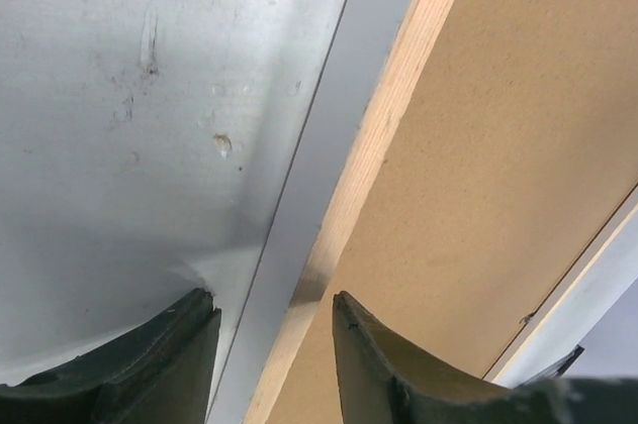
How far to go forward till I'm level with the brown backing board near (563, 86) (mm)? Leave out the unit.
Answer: 100
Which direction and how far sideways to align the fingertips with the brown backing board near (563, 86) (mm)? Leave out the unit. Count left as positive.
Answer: -129
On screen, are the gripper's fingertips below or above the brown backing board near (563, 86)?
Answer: below
